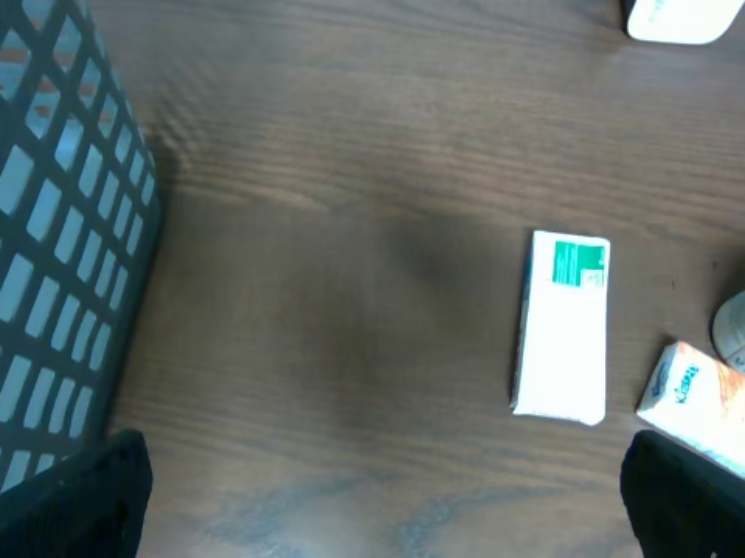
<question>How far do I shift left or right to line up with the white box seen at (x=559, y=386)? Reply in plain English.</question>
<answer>The left-right offset of the white box seen at (x=559, y=386) with respect to the end effector is 105 mm to the right.</answer>
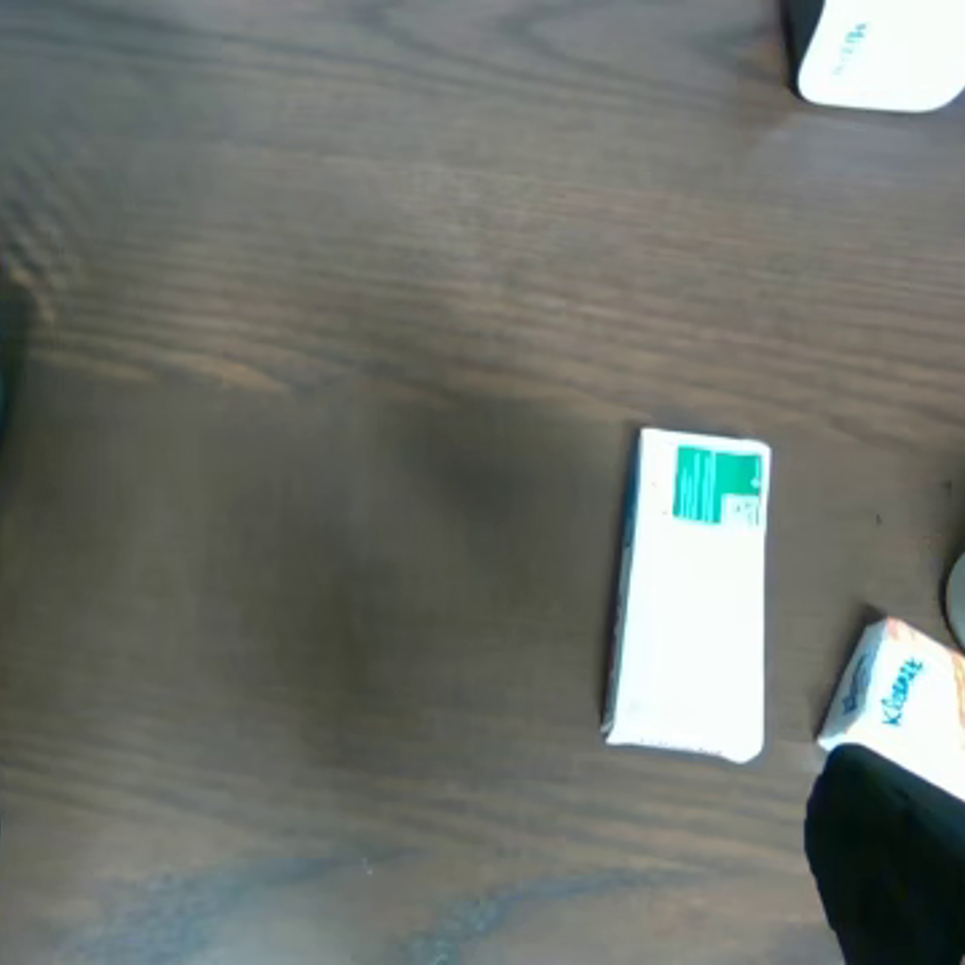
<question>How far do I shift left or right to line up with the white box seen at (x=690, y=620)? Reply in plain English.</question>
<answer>The left-right offset of the white box seen at (x=690, y=620) with respect to the end effector is 106 mm to the right.</answer>
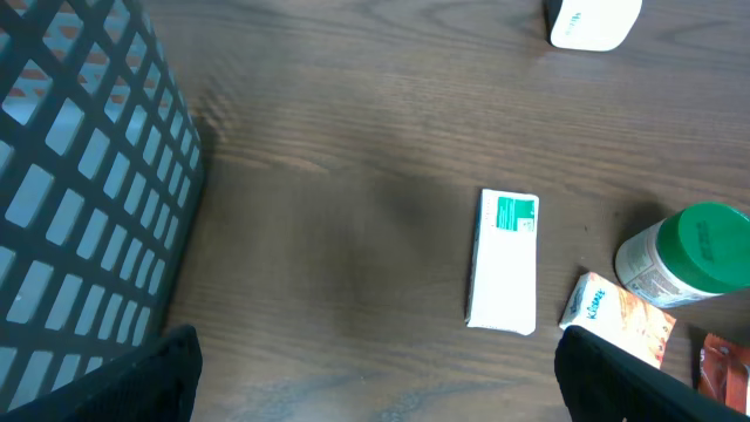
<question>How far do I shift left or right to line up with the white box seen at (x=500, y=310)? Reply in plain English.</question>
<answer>The left-right offset of the white box seen at (x=500, y=310) with respect to the end effector is 99 mm to the right.</answer>
